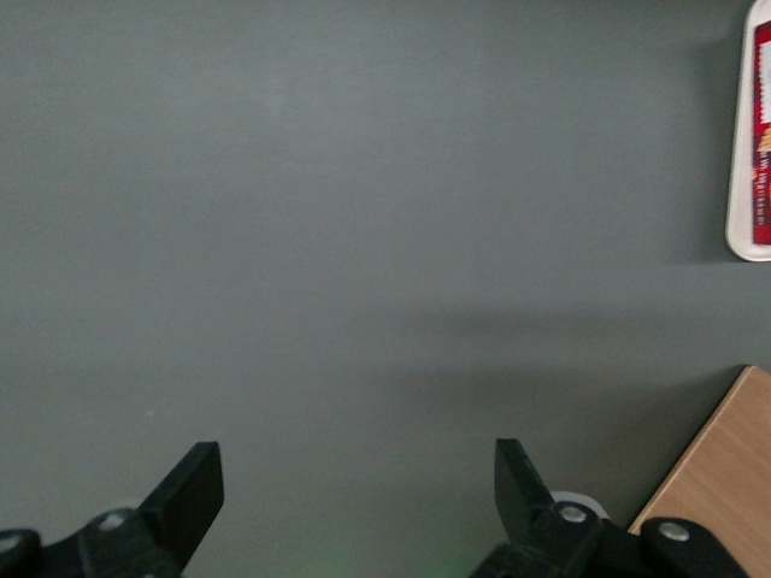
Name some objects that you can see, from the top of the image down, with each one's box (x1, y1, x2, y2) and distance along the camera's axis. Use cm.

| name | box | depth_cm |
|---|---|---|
| white tray | [726, 0, 771, 261] | 49.0 |
| brown wooden box | [630, 366, 771, 578] | 50.1 |

